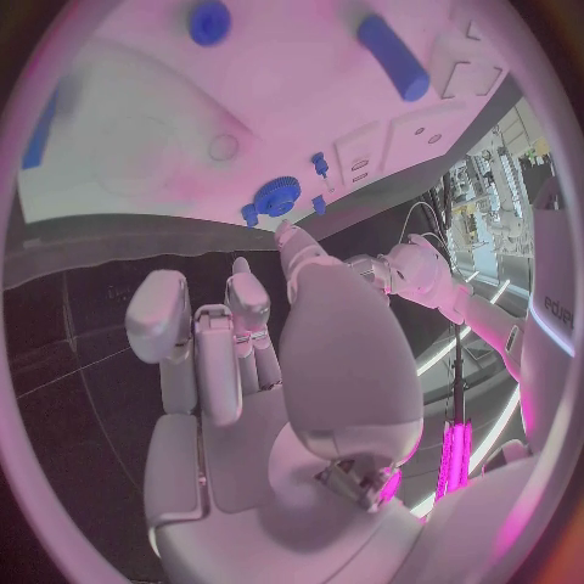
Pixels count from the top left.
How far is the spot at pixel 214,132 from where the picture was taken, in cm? 8.5 centimeters
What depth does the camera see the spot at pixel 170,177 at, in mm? 100 millimeters
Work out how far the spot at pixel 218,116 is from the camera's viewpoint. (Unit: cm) 7.5 centimeters
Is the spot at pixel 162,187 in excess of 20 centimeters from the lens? no
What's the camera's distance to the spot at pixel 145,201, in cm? 10.3 centimeters
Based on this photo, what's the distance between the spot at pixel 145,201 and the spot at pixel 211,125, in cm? 8.1 centimeters
